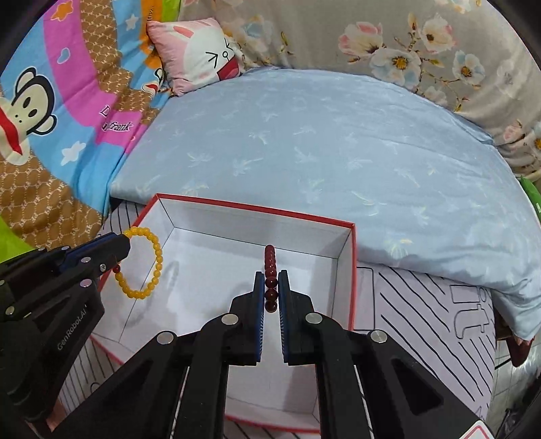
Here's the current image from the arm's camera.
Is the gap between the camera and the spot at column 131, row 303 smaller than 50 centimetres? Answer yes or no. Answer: yes
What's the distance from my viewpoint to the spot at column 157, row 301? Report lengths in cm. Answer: 20.5
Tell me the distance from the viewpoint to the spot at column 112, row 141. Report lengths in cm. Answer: 32.0
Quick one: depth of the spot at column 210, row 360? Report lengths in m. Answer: 0.053
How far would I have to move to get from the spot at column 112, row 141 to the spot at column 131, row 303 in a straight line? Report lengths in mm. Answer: 344
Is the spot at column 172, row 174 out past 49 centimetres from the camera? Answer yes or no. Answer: no
